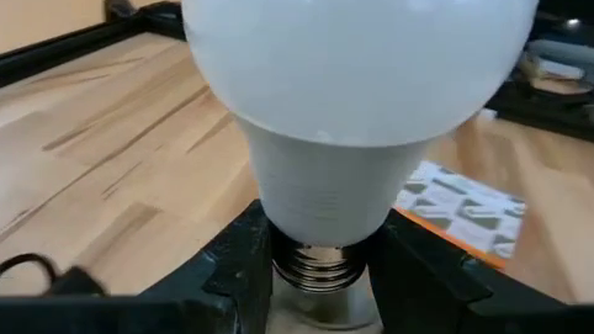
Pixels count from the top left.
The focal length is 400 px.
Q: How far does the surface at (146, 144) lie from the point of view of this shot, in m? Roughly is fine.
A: 0.29 m
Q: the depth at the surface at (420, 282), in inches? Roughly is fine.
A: 3 in
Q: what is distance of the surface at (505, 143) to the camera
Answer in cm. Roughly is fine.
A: 38 cm
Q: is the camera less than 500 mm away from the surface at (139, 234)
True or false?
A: true
